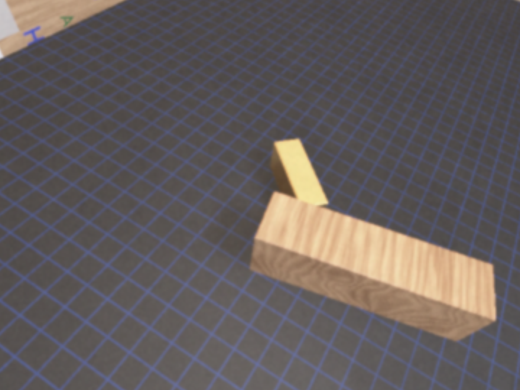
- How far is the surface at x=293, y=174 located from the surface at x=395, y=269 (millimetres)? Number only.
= 89
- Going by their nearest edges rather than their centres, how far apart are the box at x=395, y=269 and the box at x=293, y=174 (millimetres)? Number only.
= 5
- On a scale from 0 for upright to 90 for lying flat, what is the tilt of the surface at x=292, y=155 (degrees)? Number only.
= 90
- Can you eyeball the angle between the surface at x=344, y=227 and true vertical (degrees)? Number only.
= 90
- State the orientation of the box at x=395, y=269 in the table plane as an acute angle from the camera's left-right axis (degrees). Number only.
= 19
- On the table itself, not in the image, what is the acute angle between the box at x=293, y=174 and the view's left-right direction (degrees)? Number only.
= 74
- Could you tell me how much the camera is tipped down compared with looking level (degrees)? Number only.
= 53
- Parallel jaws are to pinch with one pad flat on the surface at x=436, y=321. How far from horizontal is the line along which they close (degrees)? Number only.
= 0
